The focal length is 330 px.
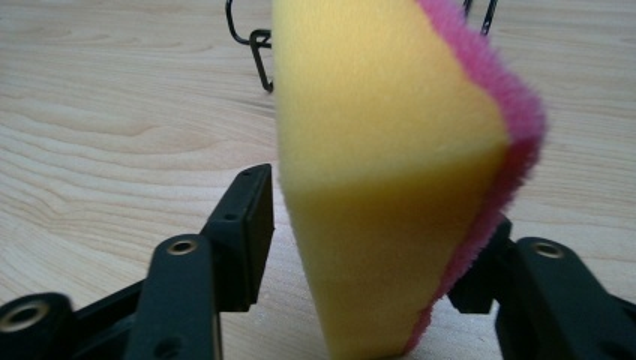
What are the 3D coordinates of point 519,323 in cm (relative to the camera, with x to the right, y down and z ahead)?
(4.2, 2.9, 6.6)

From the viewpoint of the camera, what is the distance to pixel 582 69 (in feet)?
0.675

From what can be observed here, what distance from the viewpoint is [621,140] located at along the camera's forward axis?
0.168 meters

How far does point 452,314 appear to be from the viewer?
4.92 inches

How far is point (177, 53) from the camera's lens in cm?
27.3

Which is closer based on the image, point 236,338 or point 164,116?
point 236,338

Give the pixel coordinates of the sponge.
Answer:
(390, 150)

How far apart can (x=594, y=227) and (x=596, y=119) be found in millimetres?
74

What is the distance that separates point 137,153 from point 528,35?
0.925 feet

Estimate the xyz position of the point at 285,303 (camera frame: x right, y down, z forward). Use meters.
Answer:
(-0.013, 0.051, 0.134)

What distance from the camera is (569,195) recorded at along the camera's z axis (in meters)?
0.151

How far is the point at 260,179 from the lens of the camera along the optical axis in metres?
0.095

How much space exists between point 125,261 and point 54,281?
3.3cm

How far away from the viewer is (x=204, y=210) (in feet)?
0.550

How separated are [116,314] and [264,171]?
0.169ft

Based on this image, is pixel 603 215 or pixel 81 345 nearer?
pixel 81 345

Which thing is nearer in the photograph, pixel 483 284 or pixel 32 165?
pixel 483 284

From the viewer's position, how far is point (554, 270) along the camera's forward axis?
0.063 m
